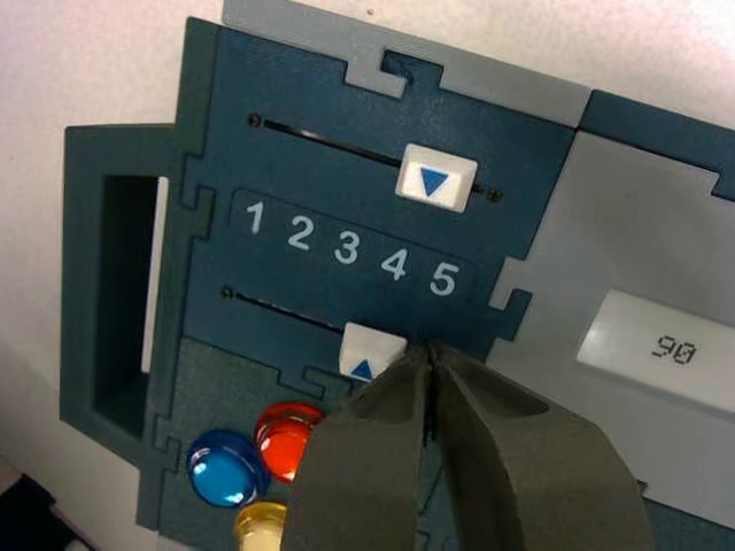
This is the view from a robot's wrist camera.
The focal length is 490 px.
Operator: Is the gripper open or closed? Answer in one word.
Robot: Closed
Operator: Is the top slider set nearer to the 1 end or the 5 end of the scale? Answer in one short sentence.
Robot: The top slider is set nearer to the 5 end.
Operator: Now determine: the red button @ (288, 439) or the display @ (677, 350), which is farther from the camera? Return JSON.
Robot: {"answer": "red button"}
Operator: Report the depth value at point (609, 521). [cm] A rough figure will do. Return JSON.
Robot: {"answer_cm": 7}
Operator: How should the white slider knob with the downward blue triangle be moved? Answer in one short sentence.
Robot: Slide it gently along its slot without pulling it up.
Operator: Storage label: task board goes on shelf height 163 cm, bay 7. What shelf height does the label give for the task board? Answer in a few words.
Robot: 163 cm
